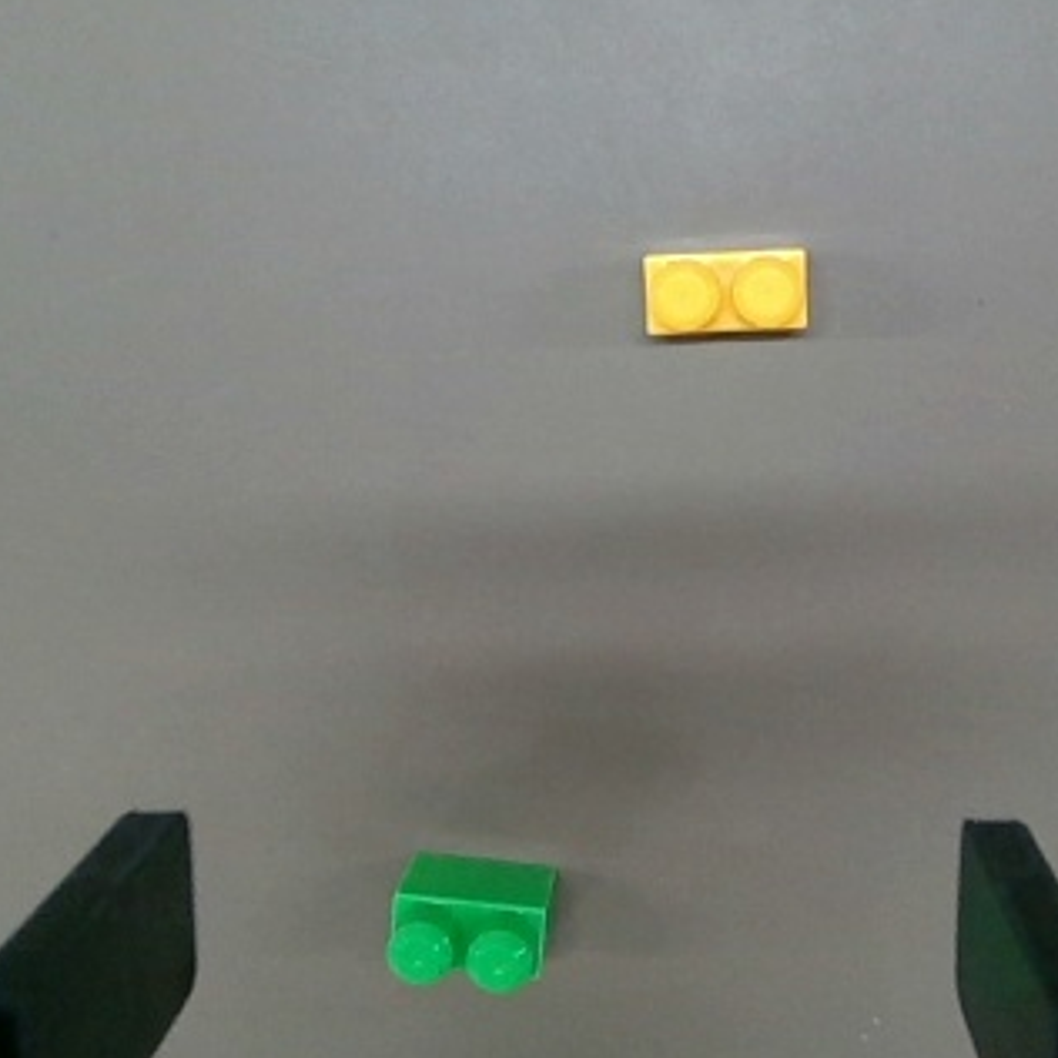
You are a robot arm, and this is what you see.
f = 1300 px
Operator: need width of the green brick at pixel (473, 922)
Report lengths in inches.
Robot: Best guess: 2.5 in.
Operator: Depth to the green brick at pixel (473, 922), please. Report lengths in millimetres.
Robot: That's 525 mm.
